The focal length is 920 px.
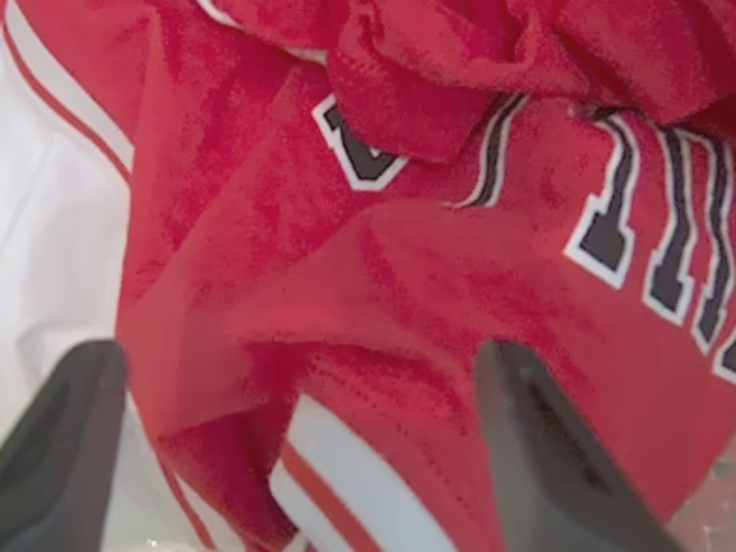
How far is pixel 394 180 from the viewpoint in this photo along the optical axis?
0.180 m

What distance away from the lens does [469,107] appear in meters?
0.179

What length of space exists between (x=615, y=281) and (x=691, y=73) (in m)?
0.043

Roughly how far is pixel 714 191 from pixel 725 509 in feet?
0.195

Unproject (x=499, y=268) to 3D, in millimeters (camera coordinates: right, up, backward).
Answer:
(22, 1, -152)

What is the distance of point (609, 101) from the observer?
0.571 ft

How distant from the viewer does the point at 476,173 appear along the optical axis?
6.91 inches

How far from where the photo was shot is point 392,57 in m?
0.171

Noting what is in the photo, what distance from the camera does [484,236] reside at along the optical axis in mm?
155

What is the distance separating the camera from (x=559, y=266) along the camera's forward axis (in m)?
0.154

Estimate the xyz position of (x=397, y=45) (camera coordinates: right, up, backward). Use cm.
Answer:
(0.5, 4.2, -16.8)

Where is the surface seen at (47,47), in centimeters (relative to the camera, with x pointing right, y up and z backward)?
(-7.2, 5.2, -20.6)

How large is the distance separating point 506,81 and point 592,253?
1.42 inches

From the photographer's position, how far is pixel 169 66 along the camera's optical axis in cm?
19.1

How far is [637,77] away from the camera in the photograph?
0.548 feet
